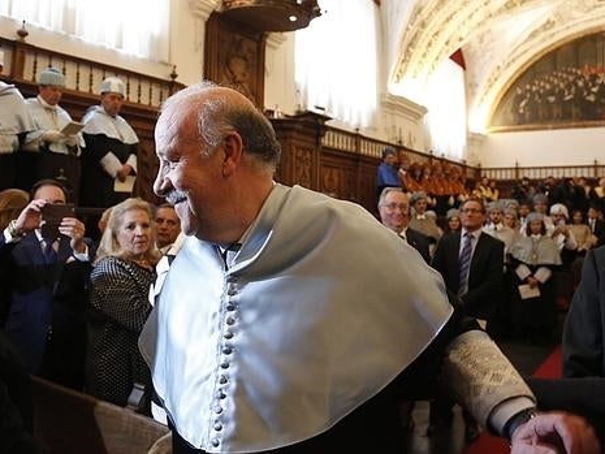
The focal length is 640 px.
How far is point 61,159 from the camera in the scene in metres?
5.80

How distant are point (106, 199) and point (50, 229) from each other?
326cm

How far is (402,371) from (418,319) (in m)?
0.11

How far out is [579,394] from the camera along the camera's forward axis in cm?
148

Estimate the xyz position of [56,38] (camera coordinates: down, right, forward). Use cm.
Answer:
(-226, -295, 758)

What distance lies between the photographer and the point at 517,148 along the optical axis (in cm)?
2131

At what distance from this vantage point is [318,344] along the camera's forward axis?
130cm

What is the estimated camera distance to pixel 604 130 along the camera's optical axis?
66.2 ft

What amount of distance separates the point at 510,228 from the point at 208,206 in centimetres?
794

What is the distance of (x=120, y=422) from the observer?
214cm

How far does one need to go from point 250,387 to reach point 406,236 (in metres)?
4.07

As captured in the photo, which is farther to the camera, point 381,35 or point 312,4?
point 381,35

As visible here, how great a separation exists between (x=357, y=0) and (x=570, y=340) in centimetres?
1310

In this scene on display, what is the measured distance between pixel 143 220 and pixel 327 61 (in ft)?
34.7

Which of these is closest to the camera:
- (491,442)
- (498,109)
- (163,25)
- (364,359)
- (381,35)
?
(364,359)

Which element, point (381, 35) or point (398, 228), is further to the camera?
point (381, 35)

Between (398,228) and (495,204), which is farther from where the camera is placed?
(495,204)

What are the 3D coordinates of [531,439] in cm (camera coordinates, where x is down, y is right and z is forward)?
(36, 39, 110)

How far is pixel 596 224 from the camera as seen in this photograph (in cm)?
1193

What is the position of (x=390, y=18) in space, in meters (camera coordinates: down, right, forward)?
(-4.89, 2.08, 15.01)

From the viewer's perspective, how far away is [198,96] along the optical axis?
140 centimetres

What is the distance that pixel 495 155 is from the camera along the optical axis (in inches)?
853

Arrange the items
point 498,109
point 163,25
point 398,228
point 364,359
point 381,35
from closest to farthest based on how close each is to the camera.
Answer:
1. point 364,359
2. point 398,228
3. point 163,25
4. point 381,35
5. point 498,109
